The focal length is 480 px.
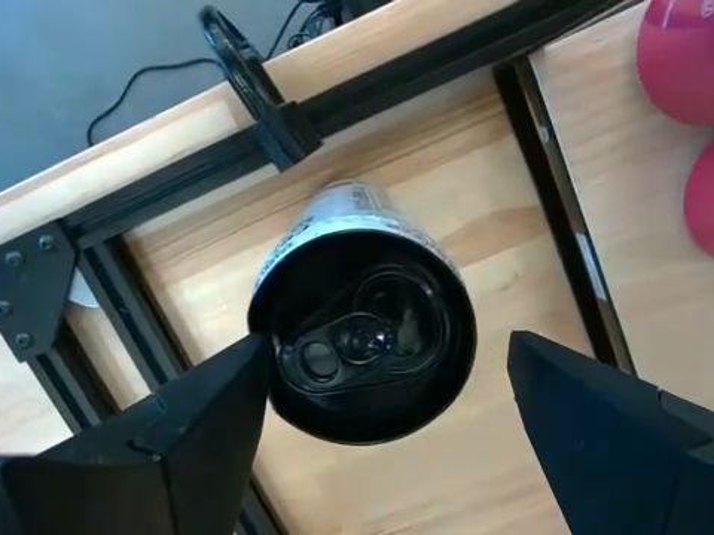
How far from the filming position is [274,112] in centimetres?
20.9

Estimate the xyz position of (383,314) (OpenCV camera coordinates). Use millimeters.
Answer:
(6, 11, 109)

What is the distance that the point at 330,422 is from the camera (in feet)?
0.37

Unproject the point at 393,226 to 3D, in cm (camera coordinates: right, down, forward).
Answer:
(0.8, -0.9, 10.5)

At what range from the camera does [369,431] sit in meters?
0.11

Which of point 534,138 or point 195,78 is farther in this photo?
point 195,78

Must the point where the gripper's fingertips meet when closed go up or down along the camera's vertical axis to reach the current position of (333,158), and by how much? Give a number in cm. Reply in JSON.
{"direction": "up", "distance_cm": 7.7}

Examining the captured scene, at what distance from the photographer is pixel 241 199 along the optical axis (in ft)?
0.83

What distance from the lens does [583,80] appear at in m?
0.20

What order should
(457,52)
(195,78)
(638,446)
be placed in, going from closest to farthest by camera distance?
(638,446)
(457,52)
(195,78)

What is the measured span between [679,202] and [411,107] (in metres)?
0.13

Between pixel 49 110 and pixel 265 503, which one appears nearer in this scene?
pixel 265 503

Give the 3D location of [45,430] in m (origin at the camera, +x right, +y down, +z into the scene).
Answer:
(-0.186, 0.097, 0.282)

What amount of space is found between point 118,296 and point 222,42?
0.452 ft

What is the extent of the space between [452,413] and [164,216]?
19.9cm

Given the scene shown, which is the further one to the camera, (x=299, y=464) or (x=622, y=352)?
(x=299, y=464)

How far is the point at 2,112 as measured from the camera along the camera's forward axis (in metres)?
1.04

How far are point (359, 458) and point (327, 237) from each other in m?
0.23

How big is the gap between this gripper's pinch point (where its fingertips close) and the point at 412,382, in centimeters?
0.8

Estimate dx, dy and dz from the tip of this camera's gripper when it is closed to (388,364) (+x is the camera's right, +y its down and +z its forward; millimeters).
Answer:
(-1, 2, 2)

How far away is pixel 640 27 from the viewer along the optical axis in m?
0.20

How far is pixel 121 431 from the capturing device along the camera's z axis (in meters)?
0.06

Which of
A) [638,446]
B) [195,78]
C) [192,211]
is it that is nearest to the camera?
[638,446]

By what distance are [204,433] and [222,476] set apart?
1.2 cm

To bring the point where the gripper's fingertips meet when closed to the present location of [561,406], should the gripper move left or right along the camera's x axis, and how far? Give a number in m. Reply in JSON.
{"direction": "right", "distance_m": 0.028}

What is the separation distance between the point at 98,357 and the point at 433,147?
21.7cm

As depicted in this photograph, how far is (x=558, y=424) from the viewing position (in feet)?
0.28
